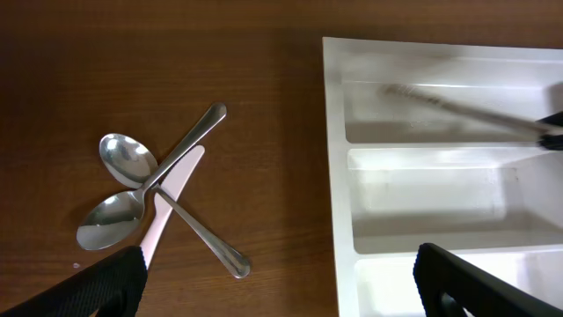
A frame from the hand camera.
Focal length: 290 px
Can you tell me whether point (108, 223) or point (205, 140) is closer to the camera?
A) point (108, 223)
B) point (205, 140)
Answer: A)
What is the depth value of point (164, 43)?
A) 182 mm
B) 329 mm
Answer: B)
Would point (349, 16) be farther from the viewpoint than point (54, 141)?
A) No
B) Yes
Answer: B)
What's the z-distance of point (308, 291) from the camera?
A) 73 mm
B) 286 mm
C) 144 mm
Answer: B)
